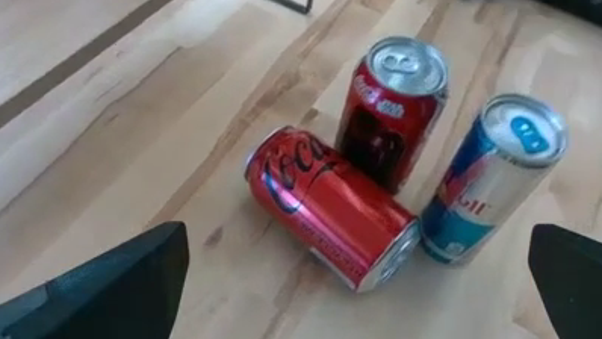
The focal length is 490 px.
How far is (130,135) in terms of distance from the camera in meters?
0.41

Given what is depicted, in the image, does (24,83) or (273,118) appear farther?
(273,118)

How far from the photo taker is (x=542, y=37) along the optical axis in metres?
0.56

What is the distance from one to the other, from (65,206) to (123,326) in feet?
1.05

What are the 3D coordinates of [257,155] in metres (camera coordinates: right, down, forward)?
(-0.030, -0.010, 0.348)

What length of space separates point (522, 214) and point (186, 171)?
280mm

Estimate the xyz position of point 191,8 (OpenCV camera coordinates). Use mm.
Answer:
(-115, -169, 514)

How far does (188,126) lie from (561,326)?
1.197 feet

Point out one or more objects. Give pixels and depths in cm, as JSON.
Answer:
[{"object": "blue can", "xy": [487, 179], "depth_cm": 28.7}]

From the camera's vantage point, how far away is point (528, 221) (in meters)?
0.40

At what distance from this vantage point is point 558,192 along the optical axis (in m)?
0.42

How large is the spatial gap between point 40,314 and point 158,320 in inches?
1.11

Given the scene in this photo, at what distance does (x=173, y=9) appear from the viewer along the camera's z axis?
50.9 cm

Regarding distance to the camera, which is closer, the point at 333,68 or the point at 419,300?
the point at 419,300

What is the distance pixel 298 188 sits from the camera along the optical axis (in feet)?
1.08

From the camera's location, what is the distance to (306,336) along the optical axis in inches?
12.97

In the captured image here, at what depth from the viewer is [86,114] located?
41.7 centimetres

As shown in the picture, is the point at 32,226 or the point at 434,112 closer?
the point at 434,112
